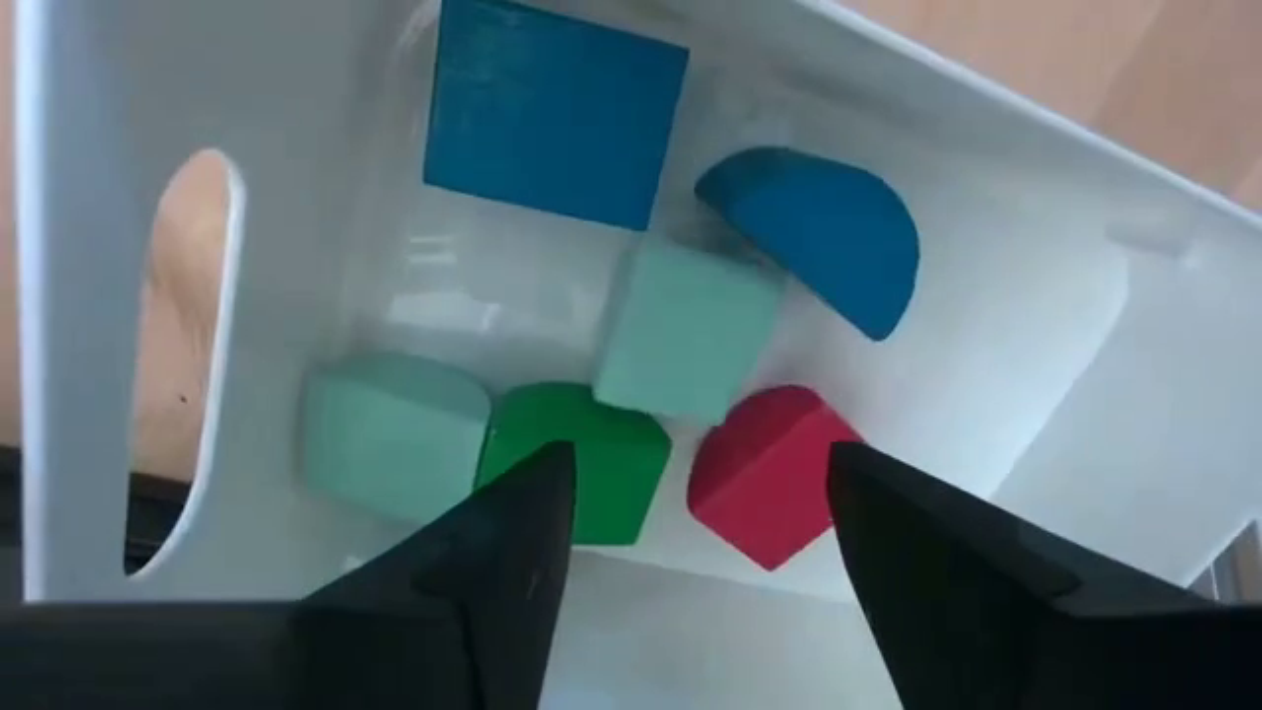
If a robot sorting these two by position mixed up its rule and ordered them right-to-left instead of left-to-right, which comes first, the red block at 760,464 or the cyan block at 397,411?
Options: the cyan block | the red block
the red block
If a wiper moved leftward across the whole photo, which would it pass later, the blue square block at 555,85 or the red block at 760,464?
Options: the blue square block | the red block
the blue square block
